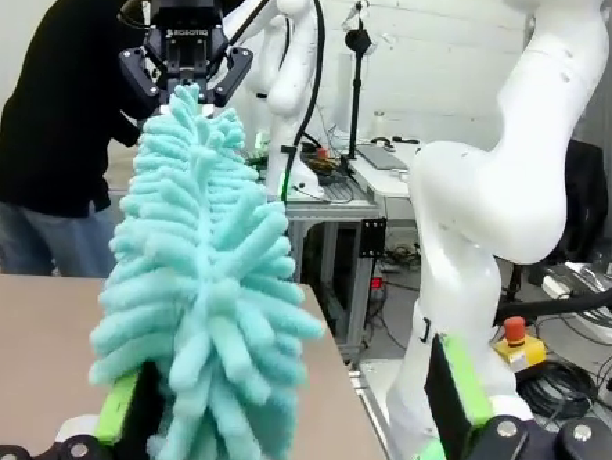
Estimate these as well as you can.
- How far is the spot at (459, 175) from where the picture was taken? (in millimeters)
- The camera is 576 mm from the spot at (459, 175).
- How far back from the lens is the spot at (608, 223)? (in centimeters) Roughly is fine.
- Looks like 279 cm.
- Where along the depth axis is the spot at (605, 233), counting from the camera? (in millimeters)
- Estimated at 2781 mm.
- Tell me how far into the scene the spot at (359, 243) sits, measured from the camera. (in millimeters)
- About 1830 mm.
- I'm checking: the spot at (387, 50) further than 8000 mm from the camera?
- No
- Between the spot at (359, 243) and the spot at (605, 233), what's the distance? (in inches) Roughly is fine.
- Roughly 77 in.
